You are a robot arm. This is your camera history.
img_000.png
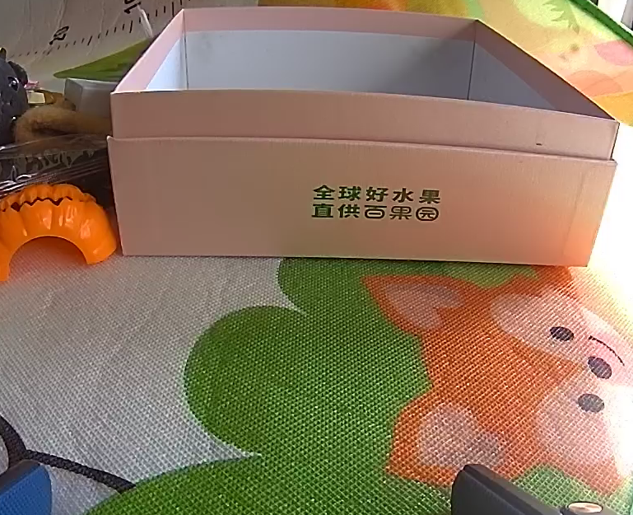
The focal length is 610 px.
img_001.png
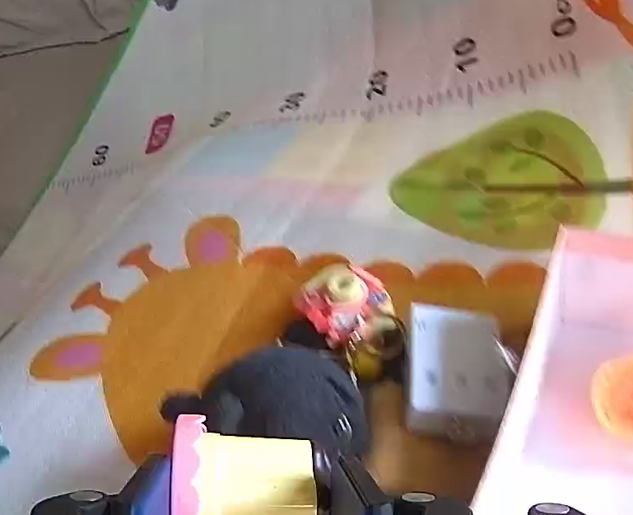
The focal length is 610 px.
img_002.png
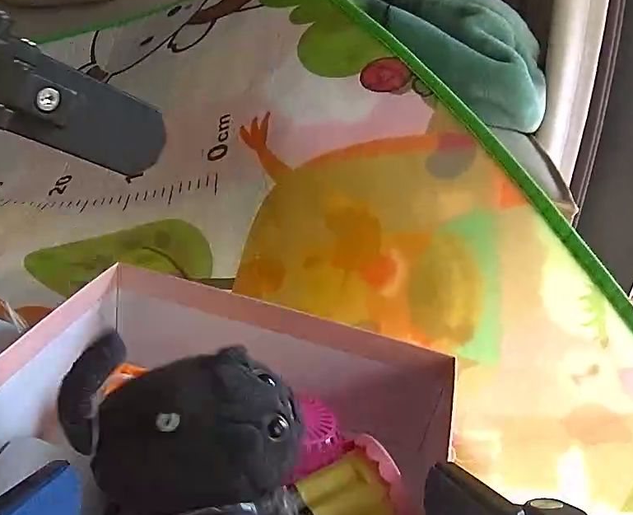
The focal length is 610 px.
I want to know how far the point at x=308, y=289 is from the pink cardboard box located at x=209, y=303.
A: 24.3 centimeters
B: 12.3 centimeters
B
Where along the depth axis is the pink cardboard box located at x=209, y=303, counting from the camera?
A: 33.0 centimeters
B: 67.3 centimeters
A
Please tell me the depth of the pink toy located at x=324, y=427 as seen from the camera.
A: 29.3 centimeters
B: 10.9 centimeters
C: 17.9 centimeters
A
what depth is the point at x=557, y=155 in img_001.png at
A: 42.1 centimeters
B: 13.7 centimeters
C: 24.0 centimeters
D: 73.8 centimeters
A
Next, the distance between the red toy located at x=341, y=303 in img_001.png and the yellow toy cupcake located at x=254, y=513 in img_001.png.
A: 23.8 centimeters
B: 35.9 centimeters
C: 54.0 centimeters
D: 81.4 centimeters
A
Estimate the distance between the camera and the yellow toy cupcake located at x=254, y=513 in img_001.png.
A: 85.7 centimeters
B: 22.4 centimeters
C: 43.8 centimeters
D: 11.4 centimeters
D
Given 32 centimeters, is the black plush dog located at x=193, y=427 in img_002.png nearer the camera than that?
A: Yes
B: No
A
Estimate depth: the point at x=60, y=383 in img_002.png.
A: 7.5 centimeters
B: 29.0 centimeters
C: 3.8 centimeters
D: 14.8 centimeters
B
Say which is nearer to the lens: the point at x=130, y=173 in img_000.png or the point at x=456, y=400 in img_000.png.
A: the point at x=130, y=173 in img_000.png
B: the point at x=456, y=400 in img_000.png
B
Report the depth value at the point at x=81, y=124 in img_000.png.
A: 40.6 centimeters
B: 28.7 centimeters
B
